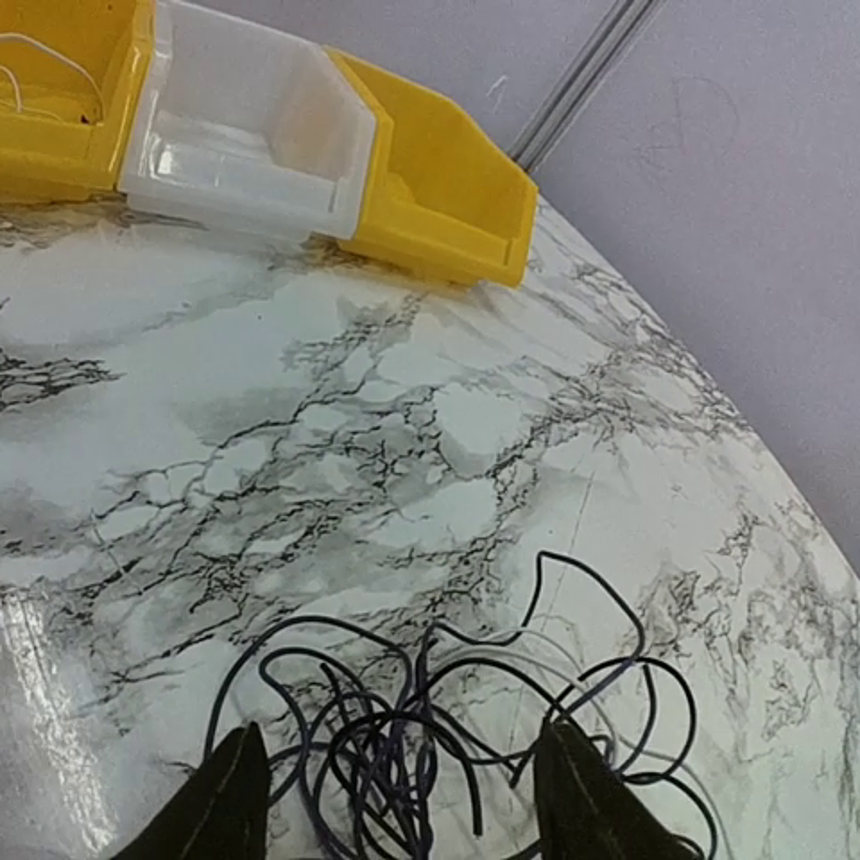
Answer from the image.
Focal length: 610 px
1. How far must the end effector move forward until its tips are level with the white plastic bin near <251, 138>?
About 36.9 cm
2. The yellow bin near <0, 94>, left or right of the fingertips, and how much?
Left: 24.4 cm
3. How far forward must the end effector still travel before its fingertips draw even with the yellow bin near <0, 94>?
About 27.4 cm
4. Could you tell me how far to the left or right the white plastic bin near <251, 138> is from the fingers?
Left: 10.3 cm
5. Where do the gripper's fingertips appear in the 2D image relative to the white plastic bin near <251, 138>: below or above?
Below
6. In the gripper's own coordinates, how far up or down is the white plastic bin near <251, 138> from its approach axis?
Up: 12.2 cm
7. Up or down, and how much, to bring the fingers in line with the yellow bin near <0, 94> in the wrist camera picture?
Up: 16.7 cm
